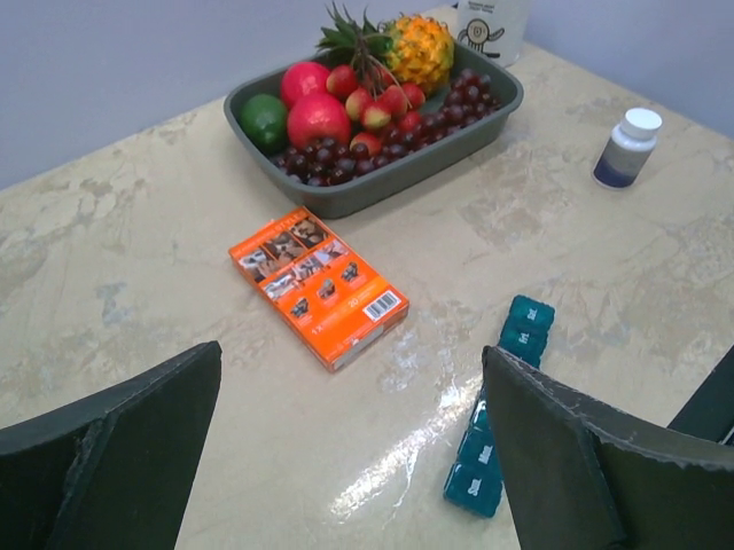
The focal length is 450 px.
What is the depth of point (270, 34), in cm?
67.6
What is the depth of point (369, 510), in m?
0.347
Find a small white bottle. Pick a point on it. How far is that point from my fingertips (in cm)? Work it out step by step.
Where the fingertips would meet: at (349, 352), depth: about 14.8 cm
Small white bottle: at (633, 140), depth: about 49.5 cm
Ahead = object depth - fingertip depth = 49.5 - 14.8 = 34.7 cm
Right of the fingertips: about 29.8 cm
Down from the fingertips: about -17.9 cm
Total distance = sqrt(ahead^2 + right^2 + down^2) = sqrt(34.7^2 + 29.8^2 + (-17.9)^2) = 49.1 cm
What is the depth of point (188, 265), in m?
0.490
